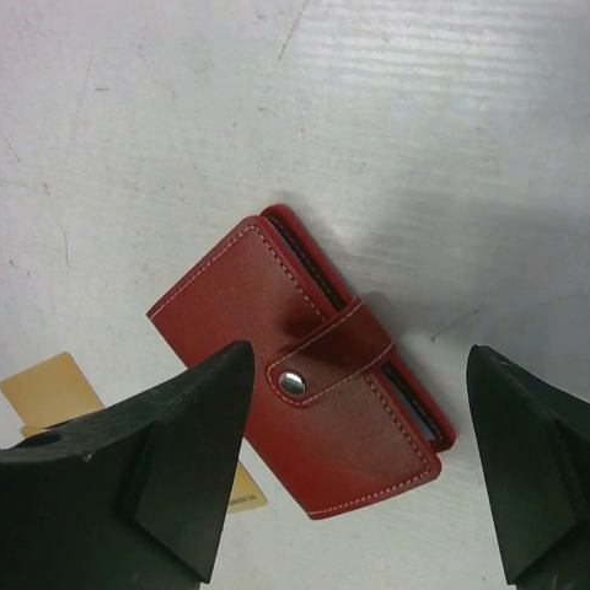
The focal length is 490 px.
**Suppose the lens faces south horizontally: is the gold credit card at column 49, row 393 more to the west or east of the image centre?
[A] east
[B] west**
A

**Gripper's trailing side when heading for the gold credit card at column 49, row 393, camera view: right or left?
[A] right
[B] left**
A

